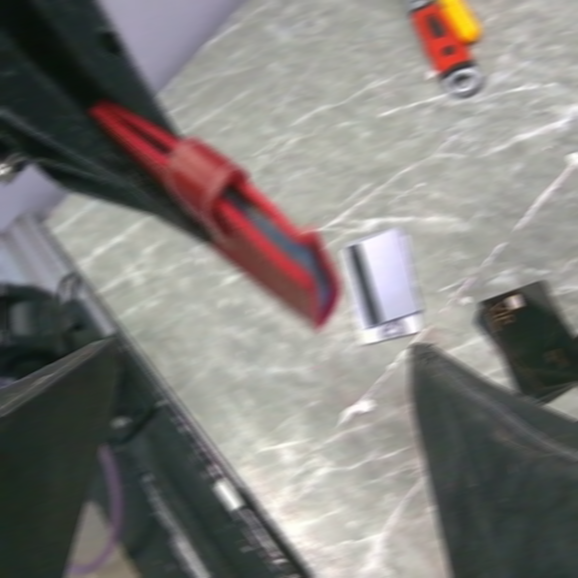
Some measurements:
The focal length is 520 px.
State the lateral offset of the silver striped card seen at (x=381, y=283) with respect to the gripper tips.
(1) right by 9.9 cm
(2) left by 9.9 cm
1
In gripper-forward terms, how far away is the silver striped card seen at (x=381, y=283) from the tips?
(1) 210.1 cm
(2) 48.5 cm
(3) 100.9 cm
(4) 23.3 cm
4
